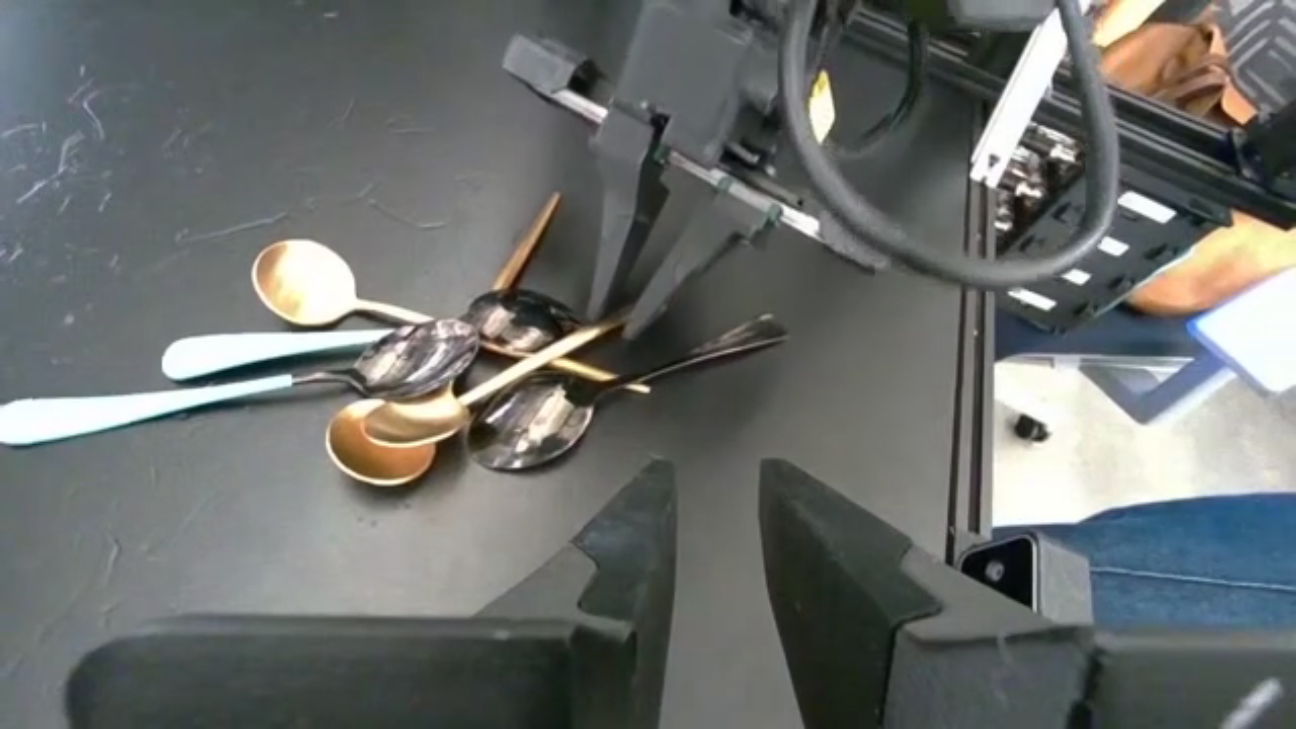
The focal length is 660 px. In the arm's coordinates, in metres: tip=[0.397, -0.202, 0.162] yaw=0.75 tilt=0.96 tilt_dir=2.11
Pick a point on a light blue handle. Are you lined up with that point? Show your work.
Light blue handle: at (43, 418)
Where the gripper would land if lowered vertically: (559, 658)
Gap right in the picture ≈ -0.196 m
Gap up in the picture ≈ 0.073 m
Picture right, in the arm's axes = (cos(yaw), sin(yaw)) = (cos(0.75), sin(0.75)) = (0.732, 0.682)
Picture up, in the arm's axes = (-sin(yaw), cos(yaw)) = (-0.682, 0.732)
Move = gap right · picture right + gap up · picture up = -0.196 · (0.732, 0.682) + 0.073 · (-0.682, 0.732) = (-0.193, -0.080) m
New position = tip + move = (0.397, -0.202) + (-0.193, -0.080) = (0.204, -0.282) m
Length of the move = √((-0.193)² + (-0.080)²) = 0.209 m
Lined up (within 0.02 m)? 0.209 ≥ 0.02, so no
